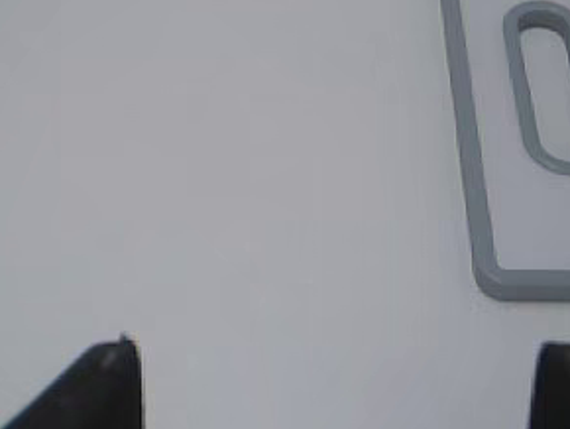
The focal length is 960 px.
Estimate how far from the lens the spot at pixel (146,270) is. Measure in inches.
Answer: 15.8 inches.
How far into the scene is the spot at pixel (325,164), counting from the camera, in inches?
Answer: 17.0 inches.
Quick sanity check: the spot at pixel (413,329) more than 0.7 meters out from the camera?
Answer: No.
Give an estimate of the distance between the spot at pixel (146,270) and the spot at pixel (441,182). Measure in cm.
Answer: 13.3 centimeters.
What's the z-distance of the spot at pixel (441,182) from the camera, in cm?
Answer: 42.3 centimeters.
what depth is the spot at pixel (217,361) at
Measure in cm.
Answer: 37.5 centimeters.
